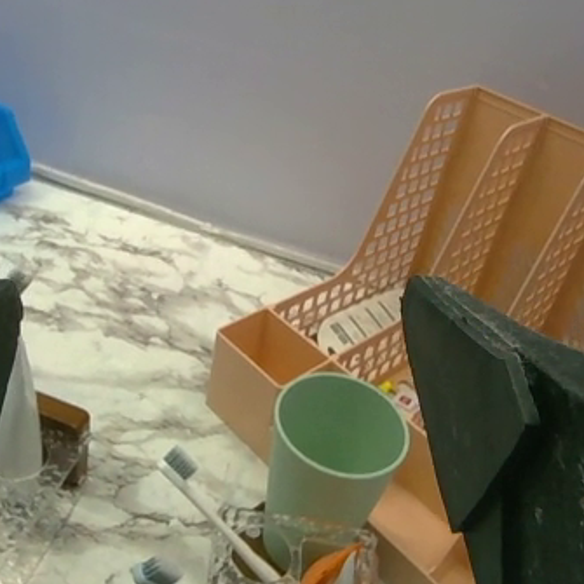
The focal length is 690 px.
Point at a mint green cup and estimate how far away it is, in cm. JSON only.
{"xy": [340, 434], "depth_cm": 48.9}
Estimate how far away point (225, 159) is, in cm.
88.0
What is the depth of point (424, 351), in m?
0.13
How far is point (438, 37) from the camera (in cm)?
72.6
